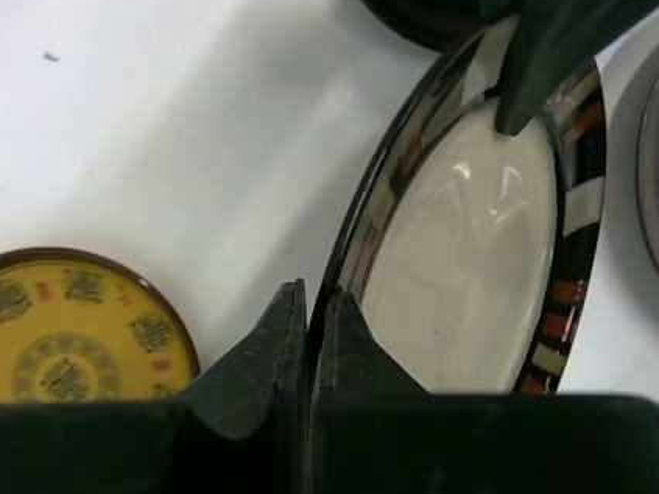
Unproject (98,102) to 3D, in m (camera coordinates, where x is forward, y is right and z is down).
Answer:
(0.319, -0.120, -0.076)

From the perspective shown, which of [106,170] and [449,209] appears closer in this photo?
[449,209]

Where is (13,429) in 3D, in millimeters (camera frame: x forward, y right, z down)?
(34, -17, 10)

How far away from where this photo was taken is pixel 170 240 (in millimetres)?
331

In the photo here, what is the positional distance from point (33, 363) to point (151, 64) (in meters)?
0.170

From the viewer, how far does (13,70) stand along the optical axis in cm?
31.4

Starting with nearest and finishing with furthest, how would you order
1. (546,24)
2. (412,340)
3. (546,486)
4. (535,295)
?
(546,486) → (546,24) → (412,340) → (535,295)

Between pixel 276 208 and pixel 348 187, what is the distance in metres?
0.041

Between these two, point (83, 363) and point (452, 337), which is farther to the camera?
point (83, 363)

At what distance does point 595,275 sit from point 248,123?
21.7 centimetres

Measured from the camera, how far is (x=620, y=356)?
359mm

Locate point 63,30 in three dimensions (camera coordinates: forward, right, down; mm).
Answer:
(314, -137, -111)

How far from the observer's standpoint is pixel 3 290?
322mm

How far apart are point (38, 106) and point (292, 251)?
0.151 m

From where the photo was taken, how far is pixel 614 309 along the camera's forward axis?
1.163 feet

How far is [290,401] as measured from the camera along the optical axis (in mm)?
83

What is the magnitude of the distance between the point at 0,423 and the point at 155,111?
308 mm

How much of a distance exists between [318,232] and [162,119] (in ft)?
0.335

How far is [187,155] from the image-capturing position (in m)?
0.326

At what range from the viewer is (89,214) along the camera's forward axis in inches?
12.84

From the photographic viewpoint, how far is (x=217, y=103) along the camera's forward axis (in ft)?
1.063

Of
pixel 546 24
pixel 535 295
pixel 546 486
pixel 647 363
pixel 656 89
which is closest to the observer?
pixel 546 486

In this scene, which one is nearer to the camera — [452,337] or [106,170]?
[452,337]
